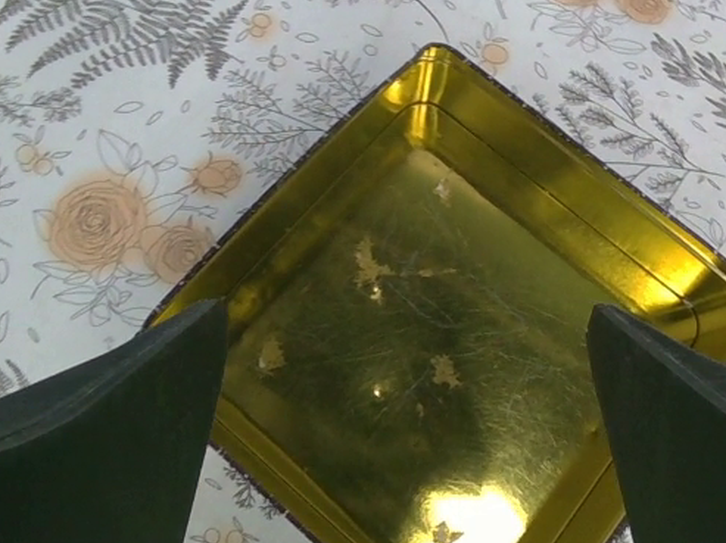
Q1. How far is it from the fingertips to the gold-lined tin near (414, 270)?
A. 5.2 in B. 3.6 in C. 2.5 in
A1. A.

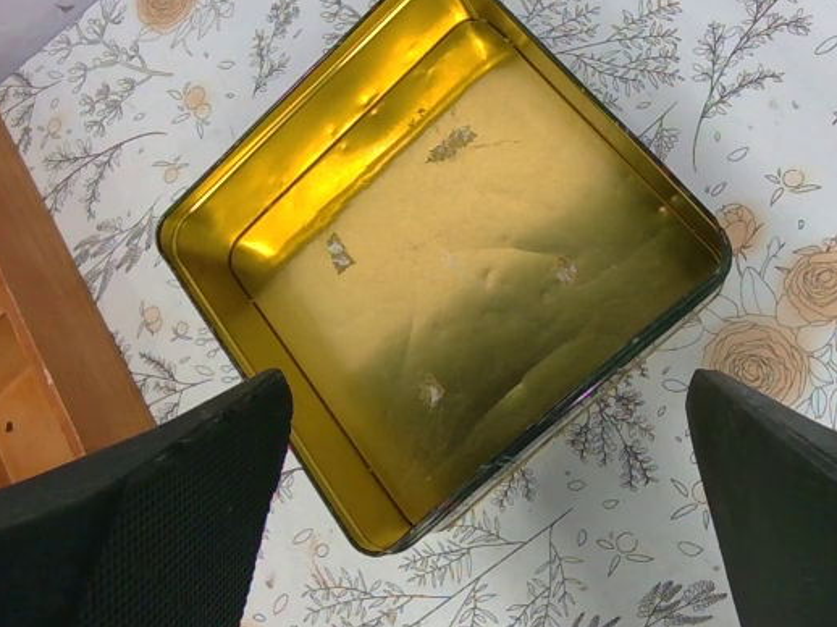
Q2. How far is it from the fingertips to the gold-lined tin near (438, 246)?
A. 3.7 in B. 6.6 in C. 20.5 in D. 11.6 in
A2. B.

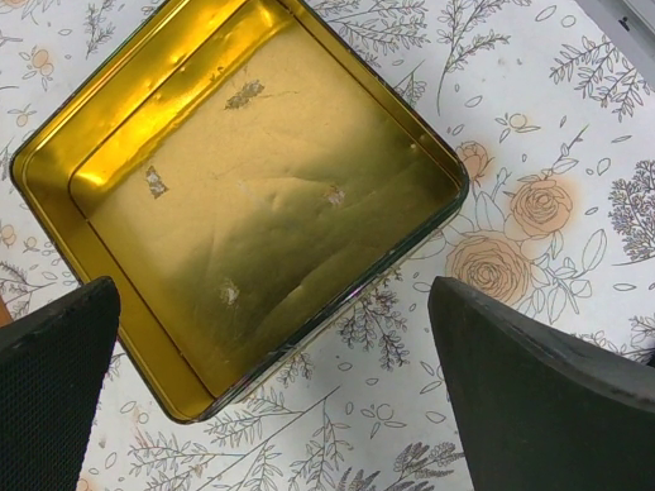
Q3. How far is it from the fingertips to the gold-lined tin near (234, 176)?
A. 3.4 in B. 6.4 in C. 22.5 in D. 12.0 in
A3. B.

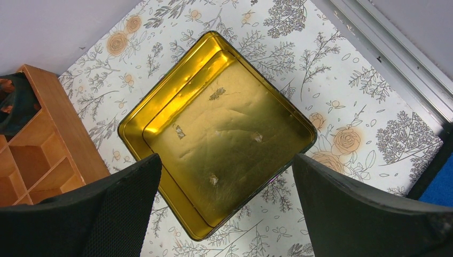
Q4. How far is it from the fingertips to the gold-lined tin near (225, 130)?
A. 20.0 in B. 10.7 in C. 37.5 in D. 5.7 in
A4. D.

